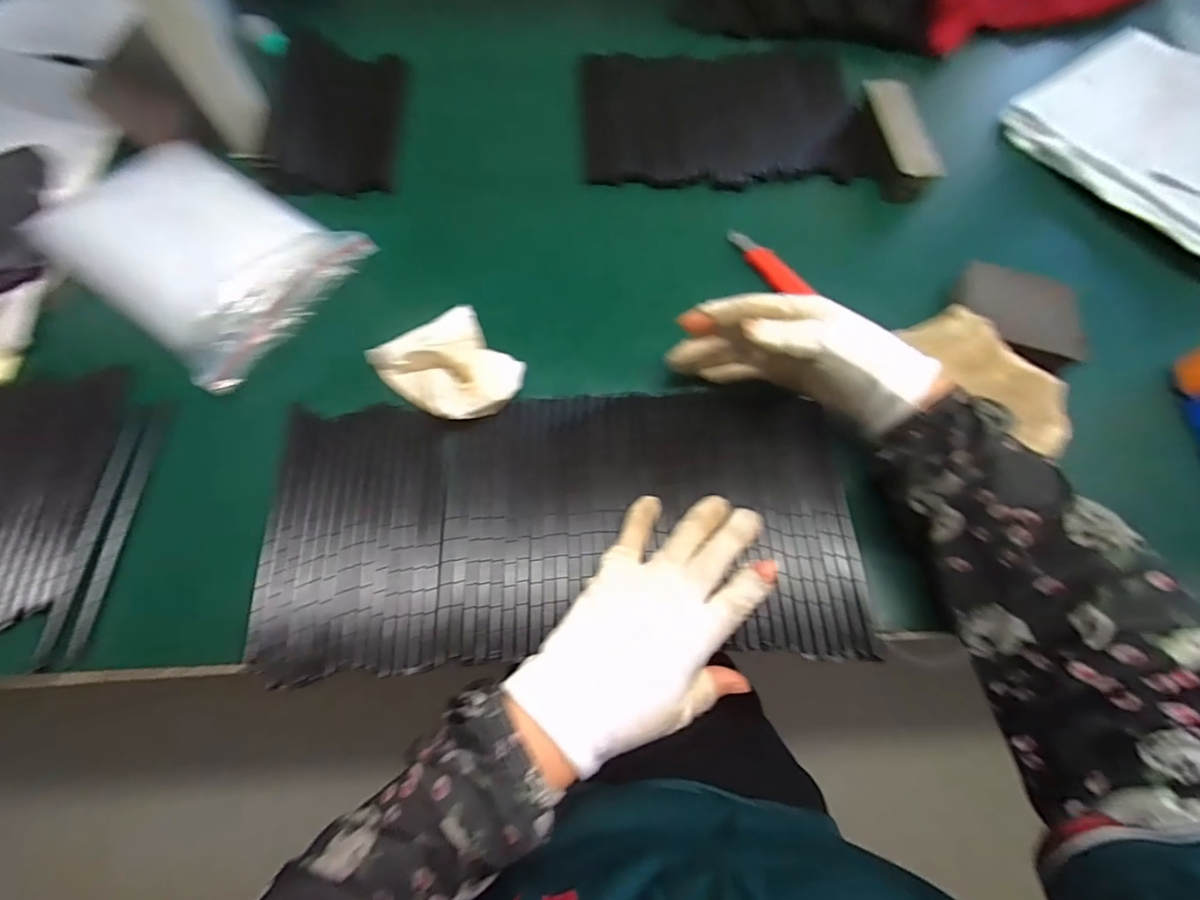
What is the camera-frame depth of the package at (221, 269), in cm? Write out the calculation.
Edges: (23, 227), (375, 251)
Real size across the line of sight ≈ 26.9 cm
Size in pixels = √((375 − 23)² + (251 − 227)²) = 353 px
Focal length ≈ 510 px
Depth = focal length × real size ÷ size in pixels = 510 × 26.9 ÷ 353 = 38.9 cm
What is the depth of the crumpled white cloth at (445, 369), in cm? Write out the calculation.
Edges: (413, 329), (493, 414)
Real size across the line of sight ≈ 8.2 cm
Size in pixels = √((493 − 413)² + (414 − 329)²) = 117 px
Depth = focal length × real size ÷ size in pixels = 510 × 8.2 ÷ 117 = 35.7 cm
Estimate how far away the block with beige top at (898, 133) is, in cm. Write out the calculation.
Edges: (890, 78), (911, 201)
Real size across the line of sight ≈ 11.0 cm
Size in pixels = √((911 − 890)² + (201 − 78)²) = 125 px
Depth = focal length × real size ÷ size in pixels = 510 × 11.0 ÷ 125 = 44.9 cm
